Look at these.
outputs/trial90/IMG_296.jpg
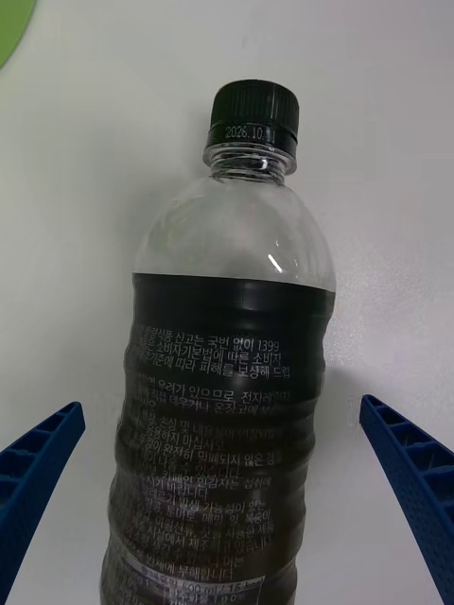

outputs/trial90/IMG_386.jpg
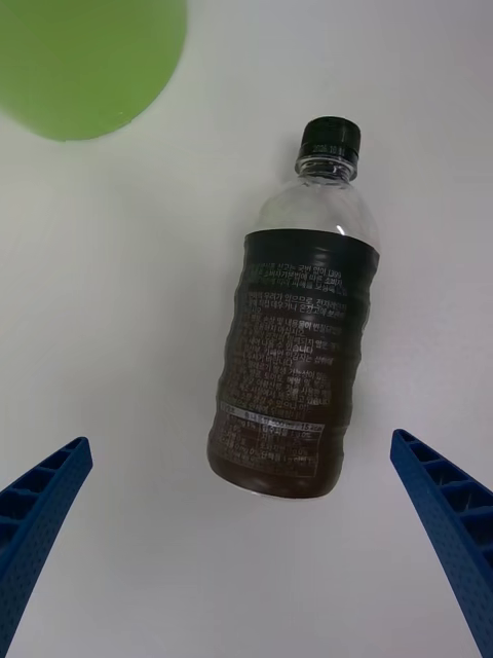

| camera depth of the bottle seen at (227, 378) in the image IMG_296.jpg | 10cm. |
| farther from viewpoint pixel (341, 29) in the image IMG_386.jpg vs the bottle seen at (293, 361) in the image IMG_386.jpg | Pixel (341, 29) in the image IMG_386.jpg. |
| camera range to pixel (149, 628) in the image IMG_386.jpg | 25cm. |
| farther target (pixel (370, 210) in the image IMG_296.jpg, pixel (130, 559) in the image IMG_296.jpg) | Pixel (370, 210) in the image IMG_296.jpg. |
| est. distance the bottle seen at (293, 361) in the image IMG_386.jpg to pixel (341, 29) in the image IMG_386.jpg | 21cm. |
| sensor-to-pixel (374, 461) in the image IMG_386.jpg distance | 23cm. |
